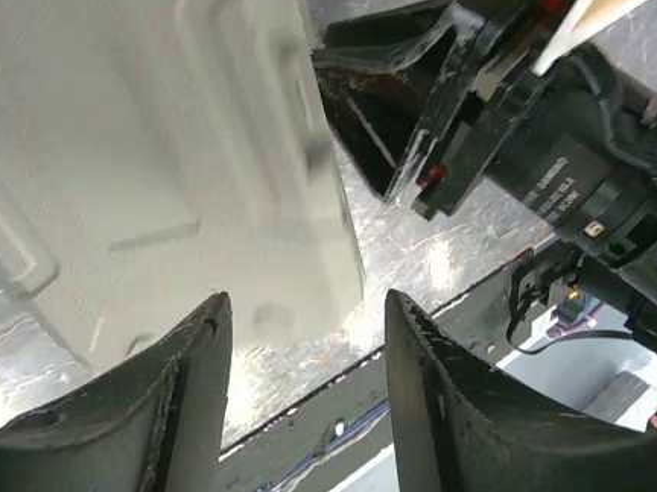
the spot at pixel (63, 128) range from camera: 8.5 in.
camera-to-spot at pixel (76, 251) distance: 9.6 in.
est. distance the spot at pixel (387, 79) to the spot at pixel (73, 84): 4.5 in.
